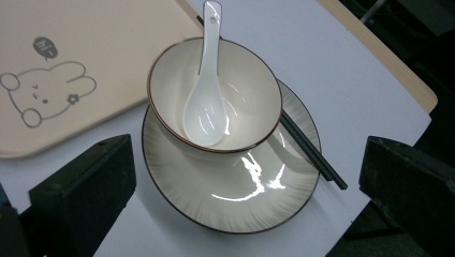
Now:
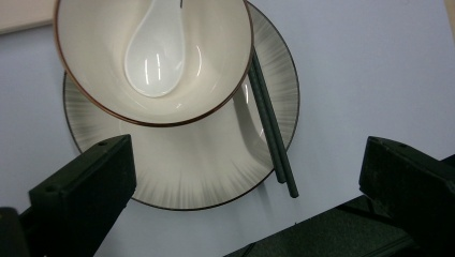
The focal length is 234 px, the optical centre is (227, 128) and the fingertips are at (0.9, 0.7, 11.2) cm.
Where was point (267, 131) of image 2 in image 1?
[302, 146]
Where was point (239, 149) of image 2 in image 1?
[284, 171]
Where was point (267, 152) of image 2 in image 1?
[307, 164]
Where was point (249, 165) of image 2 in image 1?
[297, 179]
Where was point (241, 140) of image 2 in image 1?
[284, 165]
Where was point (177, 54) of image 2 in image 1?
[220, 110]
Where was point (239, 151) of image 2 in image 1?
[285, 173]
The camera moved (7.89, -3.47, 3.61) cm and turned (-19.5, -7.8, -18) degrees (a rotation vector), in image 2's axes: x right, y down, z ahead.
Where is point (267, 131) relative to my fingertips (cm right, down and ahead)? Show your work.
In image 1: (302, 146)
Lens distortion: small
Without the rotation = (302, 146) rotated by (19.5, 7.8, 18) degrees = (343, 95)
Parallax in x = 343 - 267 = 76 px
Pixels from centre = 343 - 227 = 116 px
Depth = (focal length * move right - pixels from centre * move ahead) / parallax = (234 * 7.89 - 116 * 3.61) / 76 = (1846.26 - 418.76) / 76 = 1427.5 / 76 = 18.8 cm
Right of the camera = (x - centre x) * depth / focal length = (267 - 227) * 18.8 / 234 = 3.2 cm
Down from the camera = (y - centre y) * depth / focal length = (131 - 128) * 18.8 / 234 = 0.2 cm
Offset = (right, down, depth) - fingertips = (3.2, 0.2, 18.8) - (0.9, 0.7, 11.2) = (2.3, -0.5, 7.6) cm
Between the fingers? no
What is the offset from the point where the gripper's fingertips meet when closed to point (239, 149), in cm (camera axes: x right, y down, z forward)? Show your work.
In image 1: (284, 171)
Lens distortion: small
Without the rotation = (284, 171) rotated by (19.5, 7.8, 18) degrees = (313, 113)
Parallax in x = 313 - 239 = 74 px
Pixels from centre = 313 - 227 = 86 px
Depth = (focal length * move right - pixels from centre * move ahead) / parallax = (234 * 7.89 - 86 * 3.61) / 74 = (1846.26 - 310.46) / 74 = 1535.8 / 74 = 20.8 cm
Right of the camera = (x - centre x) * depth / focal length = (239 - 227) * 20.8 / 234 = 1.1 cm
Down from the camera = (y - centre y) * depth / focal length = (149 - 128) * 20.8 / 234 = 1.9 cm
Offset = (right, down, depth) - fingertips = (1.1, 1.9, 20.8) - (0.9, 0.7, 11.2) = (0.2, 1.2, 9.6) cm
Between the fingers? no
